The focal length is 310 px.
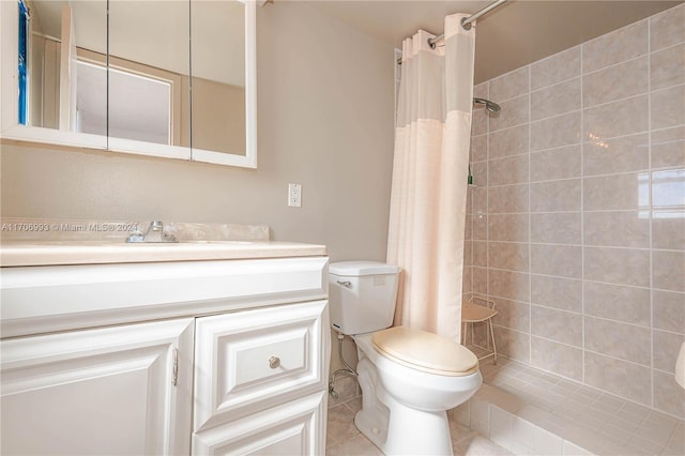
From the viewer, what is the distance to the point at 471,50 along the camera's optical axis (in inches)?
61.2

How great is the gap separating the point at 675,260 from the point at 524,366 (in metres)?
1.02

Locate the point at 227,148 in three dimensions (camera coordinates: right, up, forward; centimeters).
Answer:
(-49, 34, 132)

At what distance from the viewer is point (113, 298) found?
0.65 metres

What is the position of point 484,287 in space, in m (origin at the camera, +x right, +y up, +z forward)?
(1.09, -0.46, 2.36)

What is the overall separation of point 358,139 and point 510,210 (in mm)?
1274

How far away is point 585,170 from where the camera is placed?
186cm

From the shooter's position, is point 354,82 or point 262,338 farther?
point 354,82

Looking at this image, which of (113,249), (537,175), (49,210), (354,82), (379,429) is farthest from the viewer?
(537,175)

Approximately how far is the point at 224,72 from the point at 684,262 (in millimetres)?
2372

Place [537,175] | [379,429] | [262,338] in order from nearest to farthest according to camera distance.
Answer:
[262,338], [379,429], [537,175]

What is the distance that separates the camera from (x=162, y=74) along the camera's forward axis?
121cm

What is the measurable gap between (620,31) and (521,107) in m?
0.59

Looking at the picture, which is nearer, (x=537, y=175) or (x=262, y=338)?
(x=262, y=338)

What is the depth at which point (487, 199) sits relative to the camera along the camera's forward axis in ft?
7.77

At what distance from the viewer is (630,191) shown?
5.57ft

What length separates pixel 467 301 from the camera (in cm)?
242

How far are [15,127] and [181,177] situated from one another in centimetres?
48

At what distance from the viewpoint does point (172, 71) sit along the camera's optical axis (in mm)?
1231

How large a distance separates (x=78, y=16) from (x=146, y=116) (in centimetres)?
37

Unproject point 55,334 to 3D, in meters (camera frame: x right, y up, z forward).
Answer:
(-0.57, -0.21, 0.61)

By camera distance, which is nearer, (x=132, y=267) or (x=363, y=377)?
(x=132, y=267)

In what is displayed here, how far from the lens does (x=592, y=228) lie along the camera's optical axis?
1.83 m
